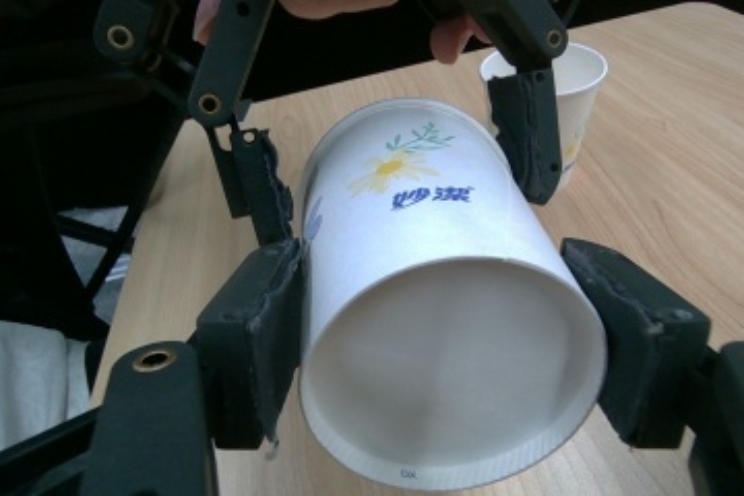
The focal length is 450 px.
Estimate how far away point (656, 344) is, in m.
0.067
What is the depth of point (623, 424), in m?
0.075
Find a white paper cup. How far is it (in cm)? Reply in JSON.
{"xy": [453, 366], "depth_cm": 7.6}
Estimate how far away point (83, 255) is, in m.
1.238
